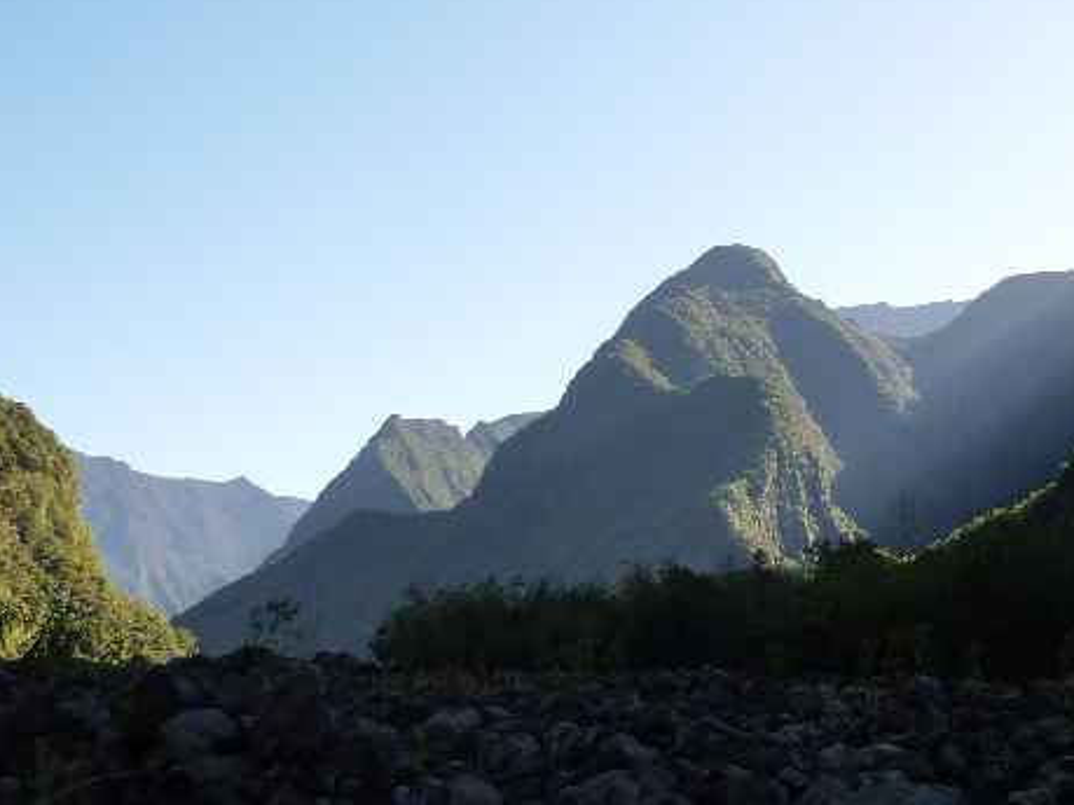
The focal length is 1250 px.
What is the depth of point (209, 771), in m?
4.906
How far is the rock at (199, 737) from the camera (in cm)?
530.1
